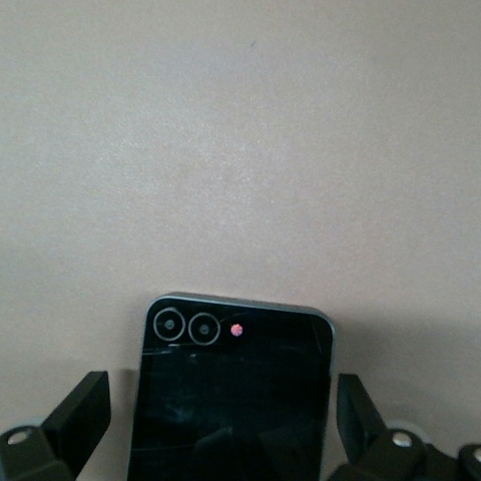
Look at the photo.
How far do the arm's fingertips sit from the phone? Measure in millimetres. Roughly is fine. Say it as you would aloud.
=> nineteen millimetres
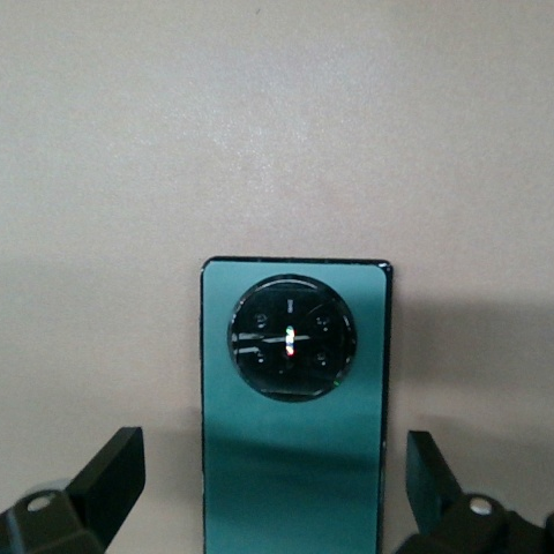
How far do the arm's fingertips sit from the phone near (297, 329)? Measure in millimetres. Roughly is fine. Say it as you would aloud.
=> forty-two millimetres
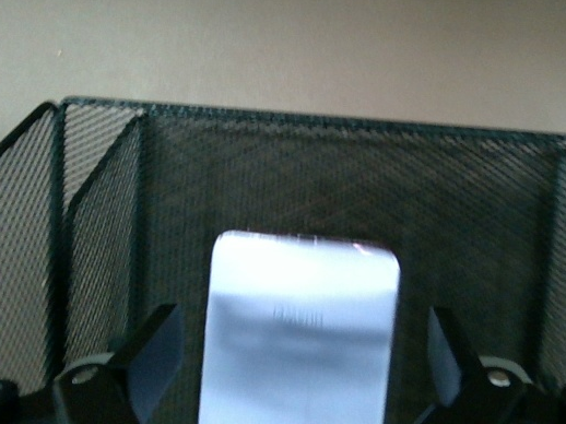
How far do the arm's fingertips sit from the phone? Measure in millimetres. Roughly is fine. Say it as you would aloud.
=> five millimetres
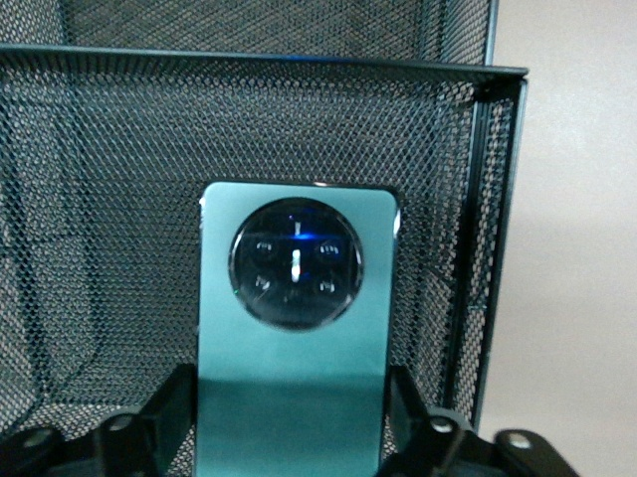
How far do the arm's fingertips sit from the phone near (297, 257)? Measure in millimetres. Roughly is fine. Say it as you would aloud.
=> sixty-two millimetres
